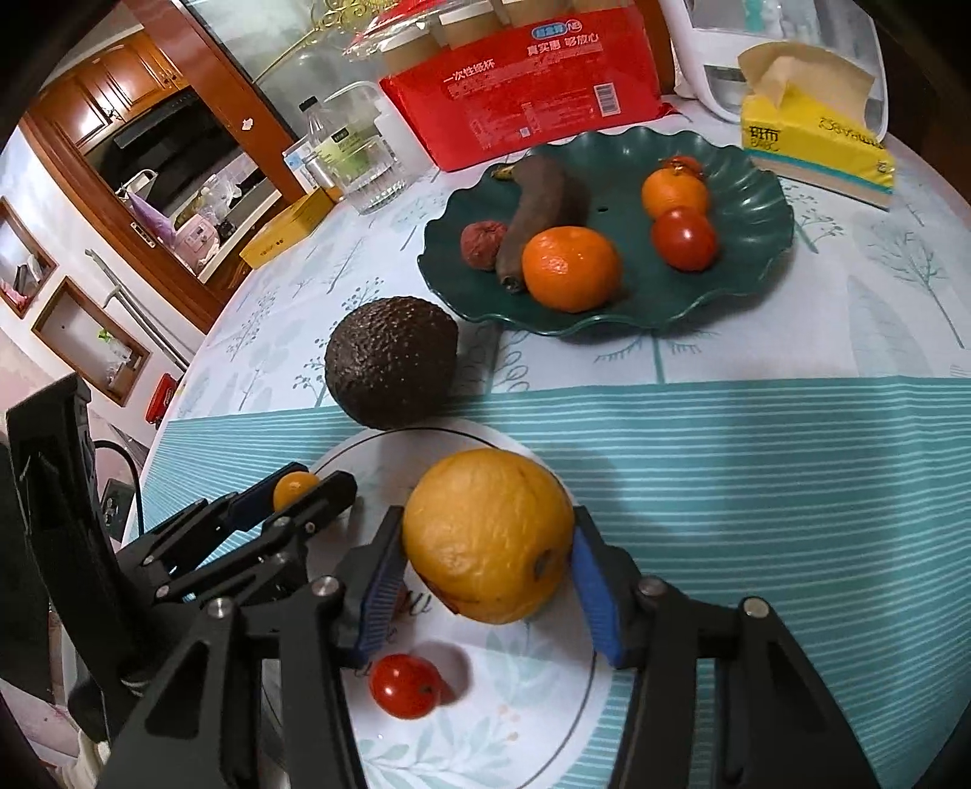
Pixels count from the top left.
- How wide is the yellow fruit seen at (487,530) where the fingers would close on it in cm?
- 4.9 cm
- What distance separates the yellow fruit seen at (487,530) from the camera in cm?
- 9.3 cm
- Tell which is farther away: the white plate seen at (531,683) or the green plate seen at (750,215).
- the green plate
